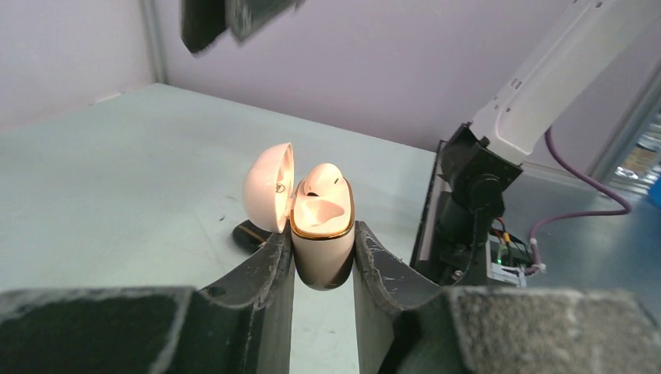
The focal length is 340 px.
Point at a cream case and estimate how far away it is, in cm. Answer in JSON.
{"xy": [319, 264], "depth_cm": 11.3}
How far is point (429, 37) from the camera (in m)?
0.628
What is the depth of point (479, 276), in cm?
40.1
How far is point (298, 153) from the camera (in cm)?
62.2
